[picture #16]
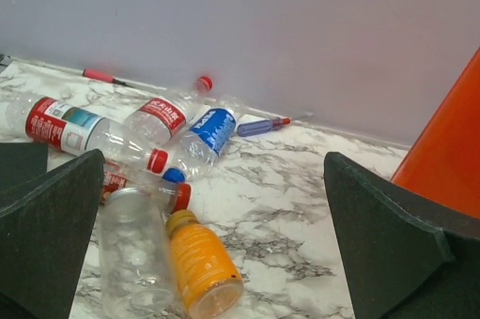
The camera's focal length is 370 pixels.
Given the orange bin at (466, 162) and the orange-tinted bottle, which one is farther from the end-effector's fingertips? the orange bin
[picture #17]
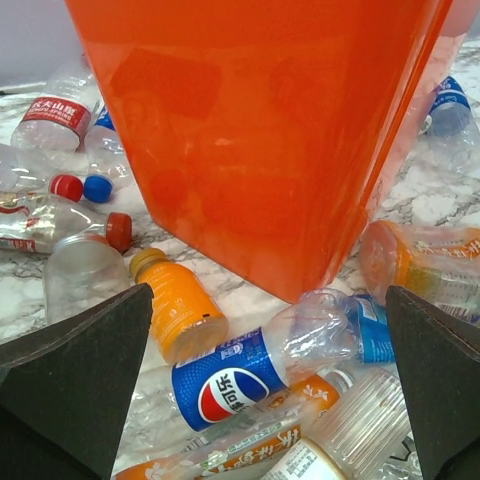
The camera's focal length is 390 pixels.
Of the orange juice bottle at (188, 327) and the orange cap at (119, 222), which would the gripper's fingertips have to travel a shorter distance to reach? the orange juice bottle
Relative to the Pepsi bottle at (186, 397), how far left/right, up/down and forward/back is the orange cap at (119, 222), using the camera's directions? 10.2 centimetres to the left; 13.4 centimetres up; 12.6 centimetres forward
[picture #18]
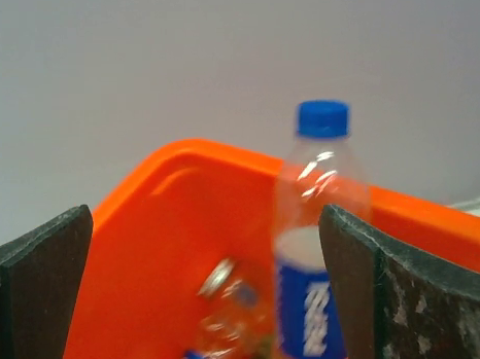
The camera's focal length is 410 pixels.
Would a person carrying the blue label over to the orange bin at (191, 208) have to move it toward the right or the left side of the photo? left
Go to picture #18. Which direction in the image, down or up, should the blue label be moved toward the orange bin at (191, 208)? up
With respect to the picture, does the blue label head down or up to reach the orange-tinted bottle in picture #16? down
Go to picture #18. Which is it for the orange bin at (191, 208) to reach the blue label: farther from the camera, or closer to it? closer
